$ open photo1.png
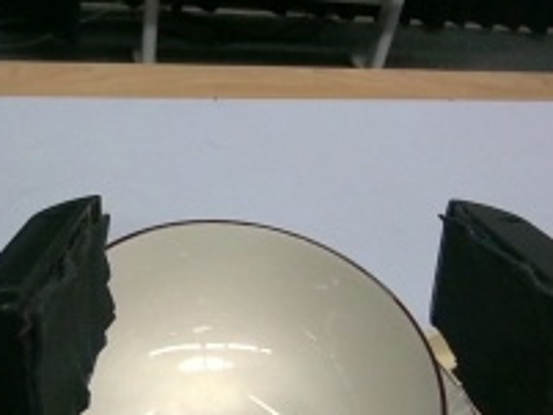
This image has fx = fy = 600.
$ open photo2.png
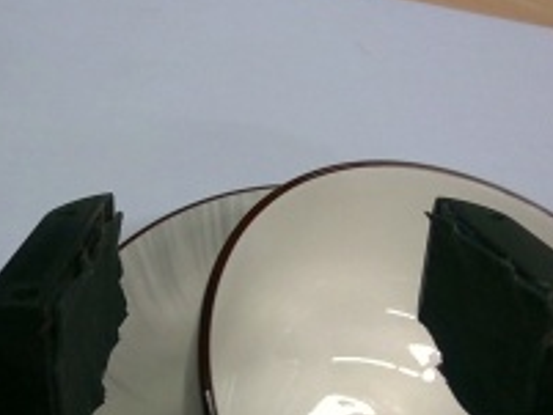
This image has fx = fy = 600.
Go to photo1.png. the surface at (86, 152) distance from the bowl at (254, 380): 7.5 in
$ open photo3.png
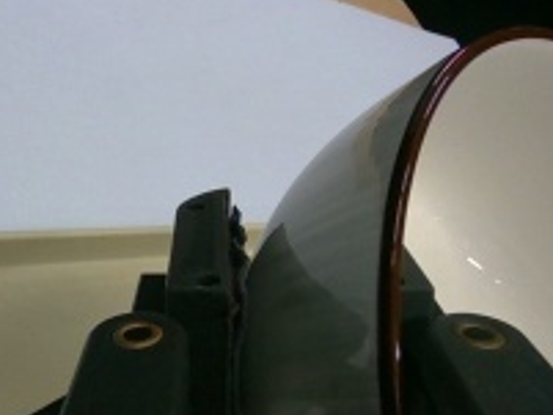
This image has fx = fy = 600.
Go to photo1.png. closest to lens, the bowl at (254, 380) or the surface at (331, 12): the bowl at (254, 380)
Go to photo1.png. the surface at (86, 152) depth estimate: 13.8 in
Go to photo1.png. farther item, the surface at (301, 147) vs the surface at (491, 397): the surface at (301, 147)
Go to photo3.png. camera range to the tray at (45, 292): 7.9 in
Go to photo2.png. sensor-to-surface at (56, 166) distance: 8.1 in
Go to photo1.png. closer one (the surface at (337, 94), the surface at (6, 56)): the surface at (337, 94)
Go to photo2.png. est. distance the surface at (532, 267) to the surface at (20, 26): 9.3 in
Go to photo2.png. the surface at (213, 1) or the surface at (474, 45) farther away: the surface at (474, 45)
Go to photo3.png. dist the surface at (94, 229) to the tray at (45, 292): 1.2 in
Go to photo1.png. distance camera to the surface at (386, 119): 18.0 in
